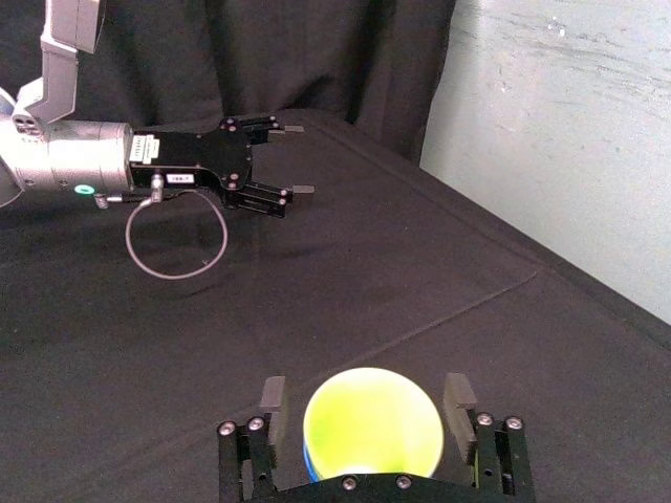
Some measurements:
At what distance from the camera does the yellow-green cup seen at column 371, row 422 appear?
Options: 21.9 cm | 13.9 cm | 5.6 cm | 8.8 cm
21.9 cm
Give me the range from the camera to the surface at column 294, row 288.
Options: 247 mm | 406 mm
406 mm
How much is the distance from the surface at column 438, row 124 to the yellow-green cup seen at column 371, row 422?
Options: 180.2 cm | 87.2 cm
87.2 cm
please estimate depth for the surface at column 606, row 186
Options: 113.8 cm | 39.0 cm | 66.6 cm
66.6 cm
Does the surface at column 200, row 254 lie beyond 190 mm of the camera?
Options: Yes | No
Yes
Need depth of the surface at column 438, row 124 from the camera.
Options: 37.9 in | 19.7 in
37.9 in
